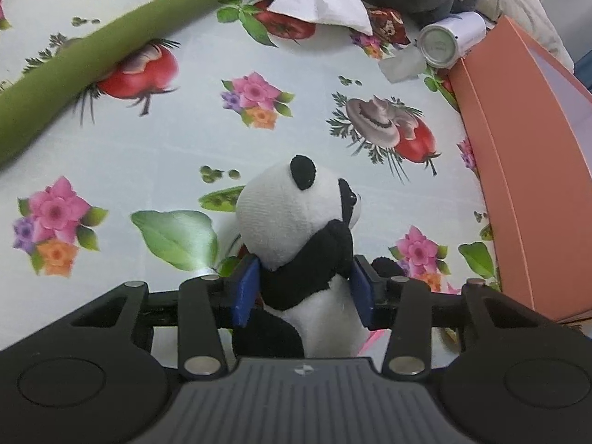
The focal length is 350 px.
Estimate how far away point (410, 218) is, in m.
0.272
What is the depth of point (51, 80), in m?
0.169
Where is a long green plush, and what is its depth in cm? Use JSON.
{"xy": [17, 116], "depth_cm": 15.1}
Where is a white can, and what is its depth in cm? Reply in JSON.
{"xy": [446, 40], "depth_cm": 38.7}
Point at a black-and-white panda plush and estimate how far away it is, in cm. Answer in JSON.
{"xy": [297, 214], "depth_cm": 13.7}
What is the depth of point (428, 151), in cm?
32.5
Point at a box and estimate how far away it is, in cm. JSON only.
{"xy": [574, 239], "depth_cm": 22.1}
